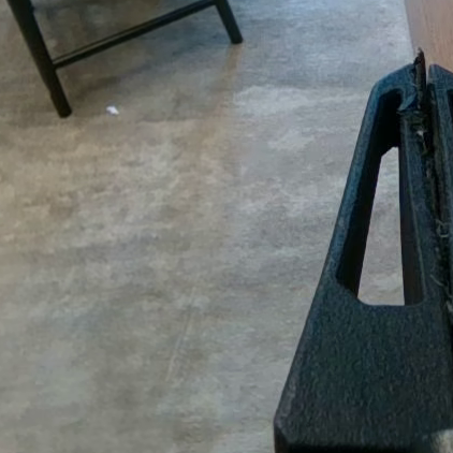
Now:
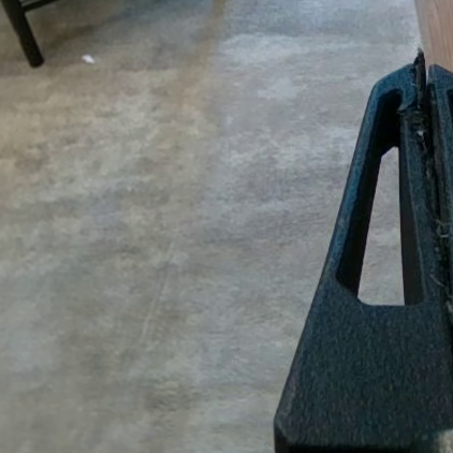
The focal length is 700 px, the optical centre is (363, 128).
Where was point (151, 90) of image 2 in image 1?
[172, 140]
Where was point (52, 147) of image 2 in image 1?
[81, 195]
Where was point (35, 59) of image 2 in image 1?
[64, 110]
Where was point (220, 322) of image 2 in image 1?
[238, 361]
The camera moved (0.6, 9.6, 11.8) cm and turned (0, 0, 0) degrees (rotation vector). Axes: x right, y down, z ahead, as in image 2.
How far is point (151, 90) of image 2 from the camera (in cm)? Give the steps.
Same point in image 1: (172, 140)
Lens distortion: small
Corrected for the turn = (172, 140) rotated by (0, 0, 0) degrees = (172, 140)
Disparity in y = 140 - 90 = 50 px
Pixels from centre = 140 - 128 = 12 px
Depth = (focal length * move down - pixels from centre * move ahead) / disparity = (700 * 9.6 - 12 * 11.8) / 50 = (6720 - 141.6) / 50 = 6578.4 / 50 = 131.6 cm
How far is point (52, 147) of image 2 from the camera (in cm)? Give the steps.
Same point in image 1: (81, 195)
Lens distortion: small
Corrected for the turn = (81, 195) rotated by (0, 0, 0) degrees = (81, 195)
Disparity in y = 195 - 147 = 48 px
Pixels from centre = 195 - 128 = 67 px
Depth = (focal length * move down - pixels from centre * move ahead) / disparity = (700 * 9.6 - 67 * 11.8) / 48 = (6720 - 790.6) / 48 = 5929.4 / 48 = 123.5 cm
